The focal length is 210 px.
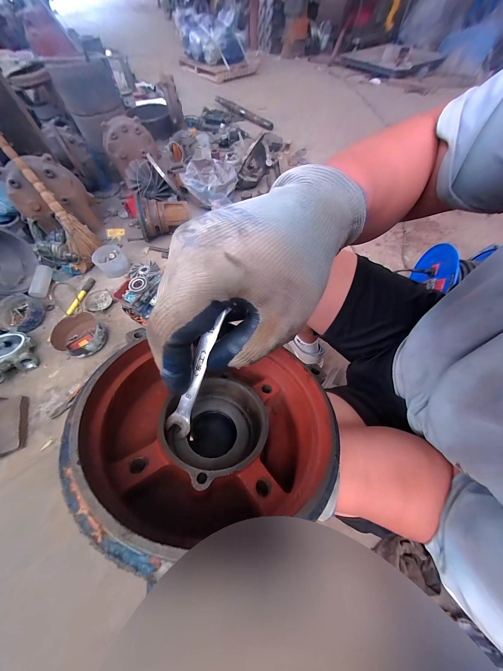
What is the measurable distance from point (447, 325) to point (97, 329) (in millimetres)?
1134

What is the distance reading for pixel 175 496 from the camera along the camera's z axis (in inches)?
5.32

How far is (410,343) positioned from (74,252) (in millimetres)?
1497

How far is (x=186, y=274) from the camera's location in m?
0.106

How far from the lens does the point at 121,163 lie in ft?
4.472

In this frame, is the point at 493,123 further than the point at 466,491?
No

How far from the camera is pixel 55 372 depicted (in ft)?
3.039

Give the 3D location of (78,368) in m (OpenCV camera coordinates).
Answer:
(-0.760, 0.146, 0.939)

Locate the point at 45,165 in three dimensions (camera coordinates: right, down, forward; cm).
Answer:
(-106.9, -88.4, 110.9)

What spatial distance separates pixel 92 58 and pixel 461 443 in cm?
243.0

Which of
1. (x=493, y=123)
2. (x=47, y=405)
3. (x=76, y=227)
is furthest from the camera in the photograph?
(x=76, y=227)

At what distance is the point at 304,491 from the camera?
0.122m

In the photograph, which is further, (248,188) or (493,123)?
(248,188)

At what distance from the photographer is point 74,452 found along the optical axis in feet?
0.328

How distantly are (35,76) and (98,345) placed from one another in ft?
6.361

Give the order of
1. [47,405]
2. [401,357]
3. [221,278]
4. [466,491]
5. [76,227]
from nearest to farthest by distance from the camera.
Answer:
[221,278], [466,491], [401,357], [47,405], [76,227]

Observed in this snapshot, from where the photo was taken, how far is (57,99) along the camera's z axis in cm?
150.4

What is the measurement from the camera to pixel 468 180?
217 mm

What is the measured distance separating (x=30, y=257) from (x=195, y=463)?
5.467 ft

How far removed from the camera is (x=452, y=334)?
276 millimetres

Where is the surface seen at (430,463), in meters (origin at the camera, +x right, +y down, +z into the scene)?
(0.209, 0.149, 0.249)

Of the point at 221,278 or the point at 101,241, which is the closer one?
the point at 221,278

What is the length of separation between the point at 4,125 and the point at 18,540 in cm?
173.3
